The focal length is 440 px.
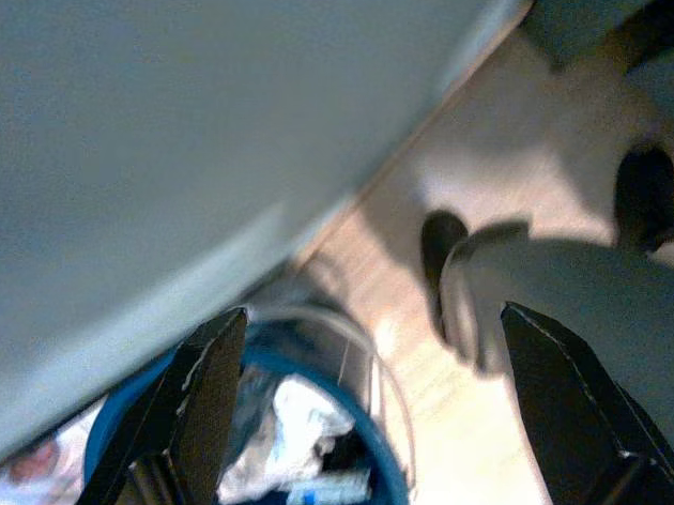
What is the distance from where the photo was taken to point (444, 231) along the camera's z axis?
577 millimetres

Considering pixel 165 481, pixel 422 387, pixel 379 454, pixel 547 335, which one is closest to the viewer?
pixel 165 481

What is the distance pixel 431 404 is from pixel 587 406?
0.607 m

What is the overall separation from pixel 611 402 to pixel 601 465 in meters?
0.010

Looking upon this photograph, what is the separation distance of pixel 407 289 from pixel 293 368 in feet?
0.909

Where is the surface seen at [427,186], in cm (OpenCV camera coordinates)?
(12.3, -9.0, 59.1)

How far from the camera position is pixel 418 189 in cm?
59.3

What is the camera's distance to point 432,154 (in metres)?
0.583

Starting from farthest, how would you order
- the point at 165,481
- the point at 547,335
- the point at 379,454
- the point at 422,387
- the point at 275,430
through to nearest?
the point at 422,387
the point at 275,430
the point at 379,454
the point at 547,335
the point at 165,481

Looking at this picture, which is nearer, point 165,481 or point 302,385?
point 165,481

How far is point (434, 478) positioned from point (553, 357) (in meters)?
0.671

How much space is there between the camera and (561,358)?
0.085m

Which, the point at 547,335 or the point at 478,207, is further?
the point at 478,207

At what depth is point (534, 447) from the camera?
94 mm

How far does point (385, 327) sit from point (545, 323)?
1.782ft

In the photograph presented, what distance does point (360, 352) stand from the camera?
55.5 cm

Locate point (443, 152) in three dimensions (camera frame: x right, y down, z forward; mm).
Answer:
(143, -134, 581)

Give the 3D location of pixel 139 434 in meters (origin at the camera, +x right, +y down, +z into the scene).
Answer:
(-0.031, 0.029, 0.070)

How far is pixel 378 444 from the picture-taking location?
1.222 feet

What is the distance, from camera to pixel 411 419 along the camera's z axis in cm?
64.6

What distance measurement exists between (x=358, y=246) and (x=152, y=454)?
554mm

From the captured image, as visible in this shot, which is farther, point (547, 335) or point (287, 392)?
point (287, 392)

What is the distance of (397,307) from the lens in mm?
625
